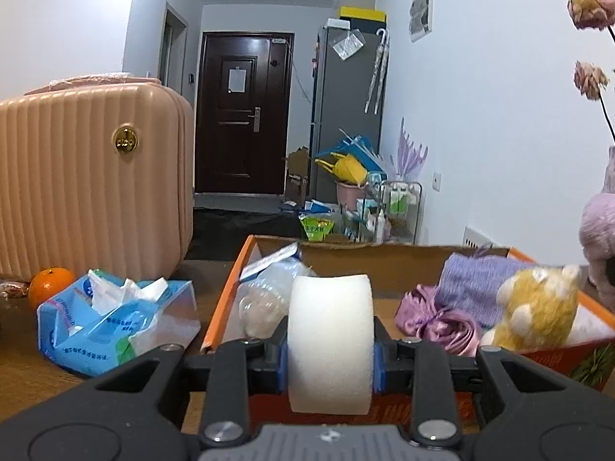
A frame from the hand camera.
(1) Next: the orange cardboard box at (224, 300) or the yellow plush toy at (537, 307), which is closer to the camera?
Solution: yellow plush toy
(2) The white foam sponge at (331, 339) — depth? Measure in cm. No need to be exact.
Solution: 12
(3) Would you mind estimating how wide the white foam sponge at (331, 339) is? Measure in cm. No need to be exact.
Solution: 3
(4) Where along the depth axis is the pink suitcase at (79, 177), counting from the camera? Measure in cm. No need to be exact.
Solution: 32
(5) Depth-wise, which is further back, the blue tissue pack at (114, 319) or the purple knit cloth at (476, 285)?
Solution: purple knit cloth
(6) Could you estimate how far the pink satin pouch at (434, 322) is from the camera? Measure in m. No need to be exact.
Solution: 0.31
